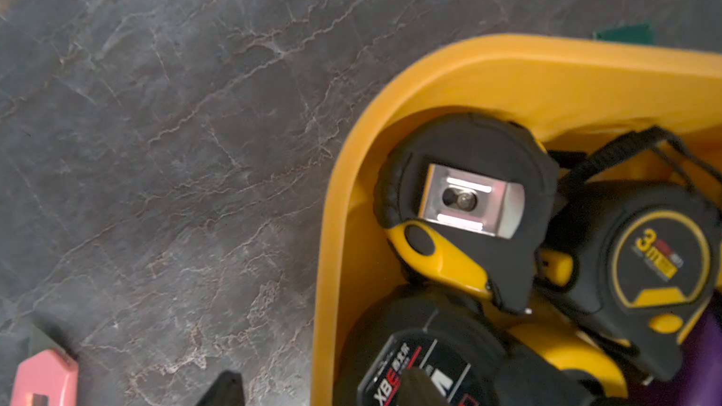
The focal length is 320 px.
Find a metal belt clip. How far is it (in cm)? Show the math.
Pixel: (467, 201)
Opposite edges: (424, 191), (522, 214)
Span in pixels = sqrt((522 - 424)^2 + (214 - 191)^2) = 101 px
Actual span ≈ 3.5 cm
Depth = focal length * actual span / span in pixels = 320 * 3.5 / 101 = 11.1 cm
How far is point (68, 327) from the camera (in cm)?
14.4
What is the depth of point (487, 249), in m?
0.111
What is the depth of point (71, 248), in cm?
14.3
